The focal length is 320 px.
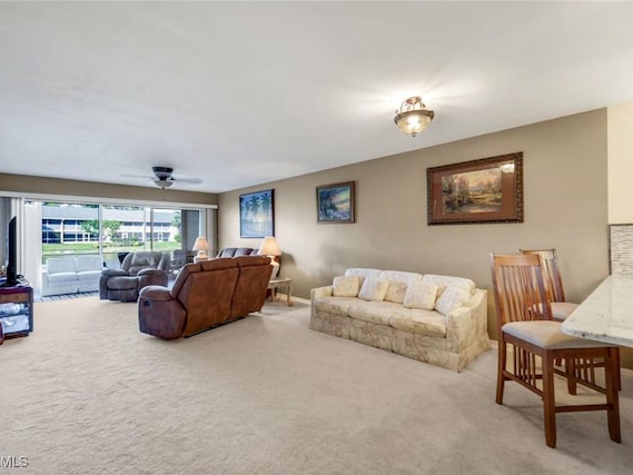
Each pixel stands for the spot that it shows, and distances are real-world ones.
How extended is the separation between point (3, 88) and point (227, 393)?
3.02 meters

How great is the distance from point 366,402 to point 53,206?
25.0ft

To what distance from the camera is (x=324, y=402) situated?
239 centimetres

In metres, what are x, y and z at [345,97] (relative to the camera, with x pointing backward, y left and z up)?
(-2.77, -0.25, 1.22)

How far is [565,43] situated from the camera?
2.04 metres

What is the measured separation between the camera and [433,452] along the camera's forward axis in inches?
73.7

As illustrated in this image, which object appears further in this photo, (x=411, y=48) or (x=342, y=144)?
(x=342, y=144)

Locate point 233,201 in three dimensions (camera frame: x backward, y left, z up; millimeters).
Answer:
(-7856, 2099, 890)

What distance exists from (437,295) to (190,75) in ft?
10.5

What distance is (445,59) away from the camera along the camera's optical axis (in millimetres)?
2199

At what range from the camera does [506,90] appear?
266cm

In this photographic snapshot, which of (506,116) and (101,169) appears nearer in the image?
(506,116)

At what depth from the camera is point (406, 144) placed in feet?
13.5

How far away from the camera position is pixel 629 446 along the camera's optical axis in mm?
1931

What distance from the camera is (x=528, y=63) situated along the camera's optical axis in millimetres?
2265

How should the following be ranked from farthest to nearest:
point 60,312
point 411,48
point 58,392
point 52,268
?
point 52,268 → point 60,312 → point 58,392 → point 411,48

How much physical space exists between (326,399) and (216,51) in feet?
8.50

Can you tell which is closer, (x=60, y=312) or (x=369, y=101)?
(x=369, y=101)

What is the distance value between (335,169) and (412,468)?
4400 mm

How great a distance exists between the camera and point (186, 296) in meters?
3.66

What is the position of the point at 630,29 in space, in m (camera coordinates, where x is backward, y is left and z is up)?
(-1.91, -1.83, 1.22)

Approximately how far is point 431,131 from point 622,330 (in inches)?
114

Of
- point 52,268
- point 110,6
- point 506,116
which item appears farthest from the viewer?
point 52,268
